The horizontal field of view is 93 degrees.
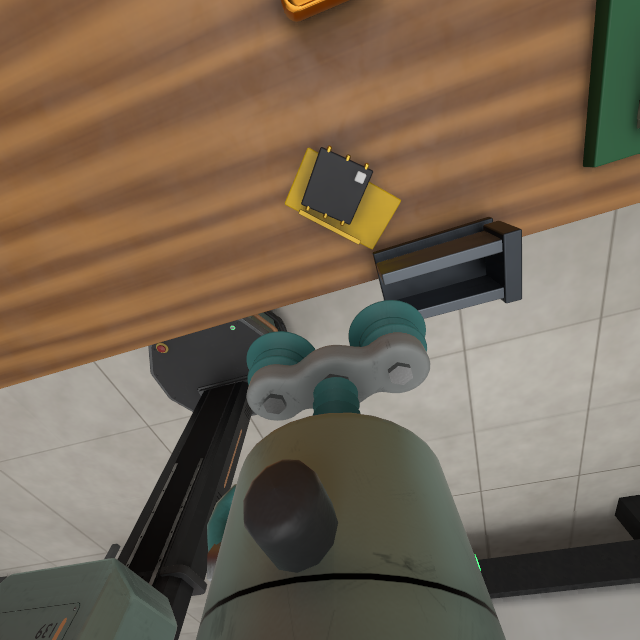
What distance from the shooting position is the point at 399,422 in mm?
1713

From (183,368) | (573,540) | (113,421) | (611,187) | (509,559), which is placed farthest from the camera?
(573,540)

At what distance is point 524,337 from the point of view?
1426 millimetres

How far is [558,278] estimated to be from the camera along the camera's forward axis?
1.281 metres

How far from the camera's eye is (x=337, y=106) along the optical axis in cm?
30.6

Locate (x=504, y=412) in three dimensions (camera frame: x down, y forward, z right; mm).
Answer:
(511, 1662, 1020)

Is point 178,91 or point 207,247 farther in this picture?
point 207,247

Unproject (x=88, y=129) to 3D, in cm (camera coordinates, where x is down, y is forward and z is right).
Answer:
(-20.3, 32.0, -24.6)

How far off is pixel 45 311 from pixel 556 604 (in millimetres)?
2822

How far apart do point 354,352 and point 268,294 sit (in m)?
0.315

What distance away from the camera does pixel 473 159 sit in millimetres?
327

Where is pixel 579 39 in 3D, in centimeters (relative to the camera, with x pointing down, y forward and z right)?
(-26.0, 27.8, 24.0)

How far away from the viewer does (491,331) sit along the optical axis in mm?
1413

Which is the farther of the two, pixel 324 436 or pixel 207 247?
pixel 207 247

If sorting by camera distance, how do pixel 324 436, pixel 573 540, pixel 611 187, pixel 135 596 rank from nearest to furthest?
pixel 324 436 < pixel 611 187 < pixel 135 596 < pixel 573 540

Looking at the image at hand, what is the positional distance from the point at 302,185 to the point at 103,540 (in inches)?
130.17

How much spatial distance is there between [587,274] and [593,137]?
1.289 metres

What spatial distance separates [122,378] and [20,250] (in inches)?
56.34

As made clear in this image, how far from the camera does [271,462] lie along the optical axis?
6.1cm

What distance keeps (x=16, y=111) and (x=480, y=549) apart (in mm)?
3305

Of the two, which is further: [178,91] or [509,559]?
[509,559]

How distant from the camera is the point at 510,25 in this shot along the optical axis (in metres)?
0.275

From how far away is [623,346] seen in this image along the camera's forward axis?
1.441 meters
